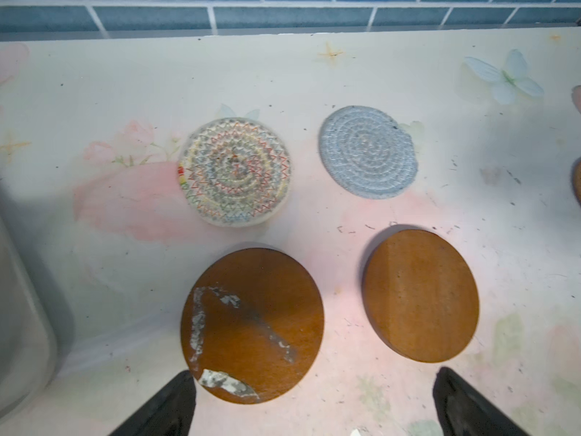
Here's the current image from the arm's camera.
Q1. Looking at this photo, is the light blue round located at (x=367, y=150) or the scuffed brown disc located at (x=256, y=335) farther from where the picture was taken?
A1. the light blue round

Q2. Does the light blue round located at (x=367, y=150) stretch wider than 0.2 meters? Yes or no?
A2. no

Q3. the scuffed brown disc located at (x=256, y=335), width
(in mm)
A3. about 107 millimeters

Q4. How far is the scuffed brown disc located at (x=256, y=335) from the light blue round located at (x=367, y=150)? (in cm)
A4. about 20.0 centimeters

